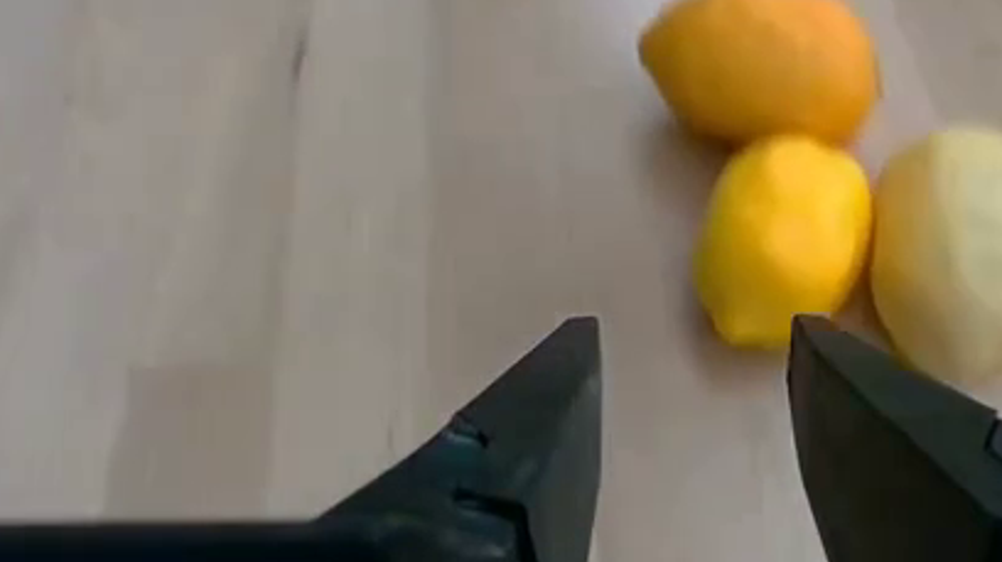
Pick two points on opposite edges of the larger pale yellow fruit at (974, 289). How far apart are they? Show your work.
Actual size ≈ 7.2 cm
Edges: (974, 128), (974, 379)
Apparent size = 379 − 128 = 251 px
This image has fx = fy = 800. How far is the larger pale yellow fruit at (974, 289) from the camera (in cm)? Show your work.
Depth = focal length × actual size / apparent size = 800 × 7.2 / 251 = 22.9 cm
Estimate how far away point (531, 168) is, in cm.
28.3
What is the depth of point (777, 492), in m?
0.226
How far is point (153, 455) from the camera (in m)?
0.234
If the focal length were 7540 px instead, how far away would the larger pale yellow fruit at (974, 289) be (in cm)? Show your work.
Depth = focal length × actual size / apparent size = 7540 × 7.2 / 251 = 216.3 cm
